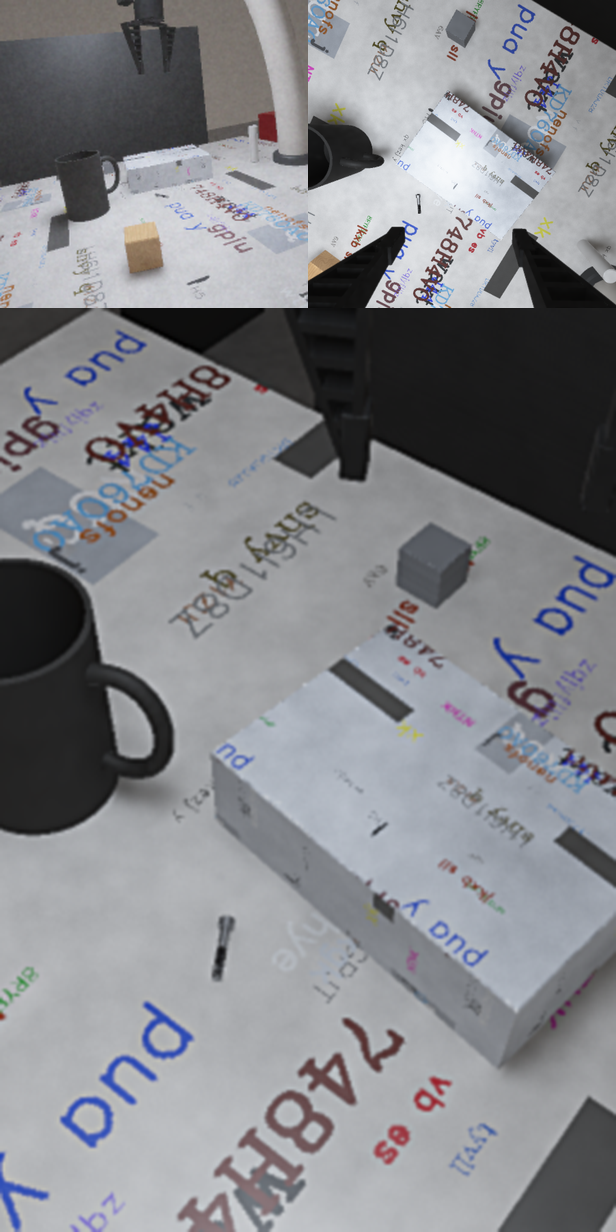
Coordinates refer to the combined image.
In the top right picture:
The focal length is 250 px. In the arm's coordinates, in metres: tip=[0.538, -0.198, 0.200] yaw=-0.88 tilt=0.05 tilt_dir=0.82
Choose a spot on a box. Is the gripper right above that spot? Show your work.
Box: at (475, 166)
Where the gripper would land: (468, 178)
Gap right in the image ≈ 0.009 m
Gap up in the image ≈ 0.017 m
Image right, in the arm's axes = (cos(yaw), sin(yaw)) = (cos(-0.88), sin(-0.88)) = (0.637, -0.771)
Image up, in the arm's axes = (-sin(yaw), cos(yaw)) = (0.771, 0.637)
Move = gap right * image right + gap up * image up = 0.009 * (0.637, -0.771) + 0.017 * (0.771, 0.637) = (0.019, 0.004) m
New position = tip + move = (0.538, -0.198) + (0.019, 0.004) = (0.557, -0.194) m
Distance to move = sqrt(0.019^2 + 0.004^2) = 0.019 m
Lined up (within 0.02 m)? 0.019 < 0.02, so yes
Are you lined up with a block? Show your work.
Block: at (460, 29)
Where the gripper would land: (468, 178)
Gap right in the image ≈ -0.012 m
Gap up in the image ≈ 0.197 m
Image right, in the arm's axes = (cos(yaw), sin(yaw)) = (cos(-0.88), sin(-0.88)) = (0.637, -0.771)
Image up, in the arm's axes = (-sin(yaw), cos(yaw)) = (0.771, 0.637)
Move = gap right * image right + gap up * image up = -0.012 * (0.637, -0.771) + 0.197 * (0.771, 0.637) = (0.144, 0.135) m
New position = tip + move = (0.538, -0.198) + (0.144, 0.135) = (0.682, -0.063) m
Distance to move = sqrt(0.144^2 + 0.135^2) = 0.197 m
Lined up (within 0.02 m)? 0.197 >= 0.02, so no
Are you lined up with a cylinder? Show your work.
Cylinder: at (597, 261)
Where the gripper would land: (468, 178)
Gap right in the image ≈ 0.176 m
Gap up in the image ≈ -0.109 m
Image right, in the arm's axes = (cos(yaw), sin(yaw)) = (cos(-0.88), sin(-0.88)) = (0.637, -0.771)
Image up, in the arm's axes = (-sin(yaw), cos(yaw)) = (0.771, 0.637)
Move = gap right * image right + gap up * image up = 0.176 * (0.637, -0.771) + (-0.109) * (0.771, 0.637) = (0.028, -0.205) m
New position = tip + move = (0.538, -0.198) + (0.028, -0.205) = (0.566, -0.403) m
Distance to move = sqrt(0.028^2 + (-0.205)^2) = 0.207 m
Lined up (within 0.02 m)? 0.207 >= 0.02, so no
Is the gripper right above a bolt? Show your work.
Bolt: at (418, 203)
Where the gripper would land: (468, 178)
Gap right in the image ≈ -0.078 m
Gap up in the image ≈ -0.049 m
Image right, in the arm's axes = (cos(yaw), sin(yaw)) = (cos(-0.88), sin(-0.88)) = (0.637, -0.771)
Image up, in the arm's axes = (-sin(yaw), cos(yaw)) = (0.771, 0.637)
Move = gap right * image right + gap up * image up = -0.078 * (0.637, -0.771) + (-0.049) * (0.771, 0.637) = (-0.087, 0.029) m
New position = tip + move = (0.538, -0.198) + (-0.087, 0.029) = (0.451, -0.169) m
Distance to move = sqrt((-0.087)^2 + 0.029^2) = 0.092 m
Lined up (within 0.02 m)? 0.092 >= 0.02, so no
